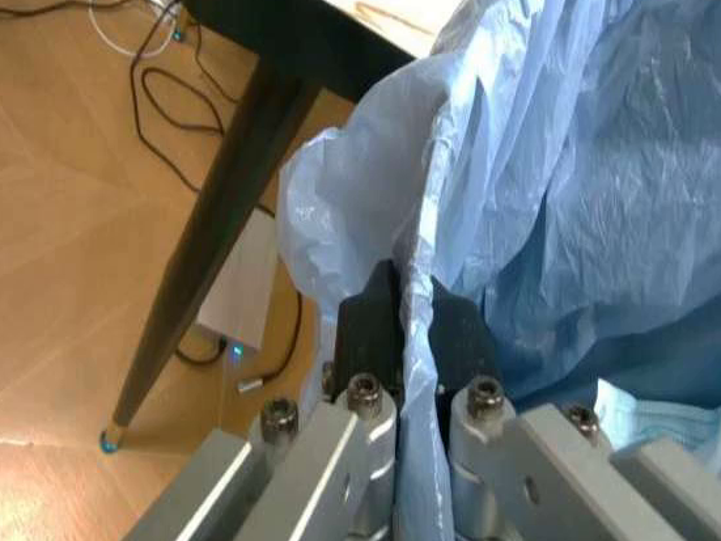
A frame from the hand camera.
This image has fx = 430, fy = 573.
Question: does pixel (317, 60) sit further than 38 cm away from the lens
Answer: nope

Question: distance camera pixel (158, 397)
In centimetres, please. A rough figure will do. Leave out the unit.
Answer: 80

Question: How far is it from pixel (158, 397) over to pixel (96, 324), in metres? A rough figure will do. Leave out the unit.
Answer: 0.15

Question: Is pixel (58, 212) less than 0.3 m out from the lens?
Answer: nope

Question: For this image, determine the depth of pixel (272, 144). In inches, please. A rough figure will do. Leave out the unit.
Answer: 13

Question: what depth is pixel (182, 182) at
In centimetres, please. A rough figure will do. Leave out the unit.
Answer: 98

